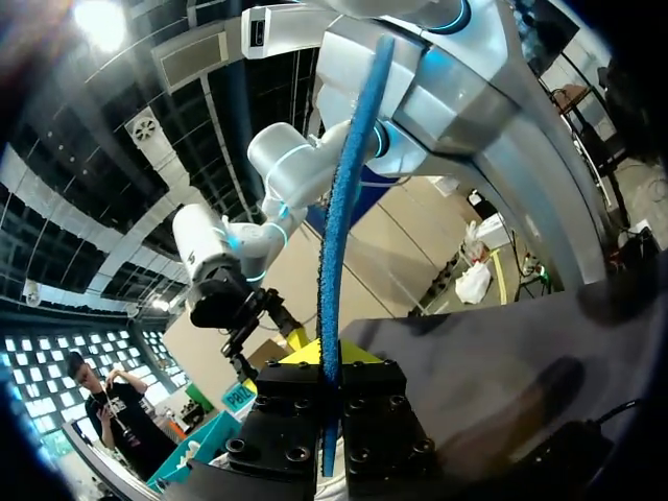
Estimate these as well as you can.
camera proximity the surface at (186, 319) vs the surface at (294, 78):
surface at (186, 319)
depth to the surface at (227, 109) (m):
3.72
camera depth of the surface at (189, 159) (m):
4.00
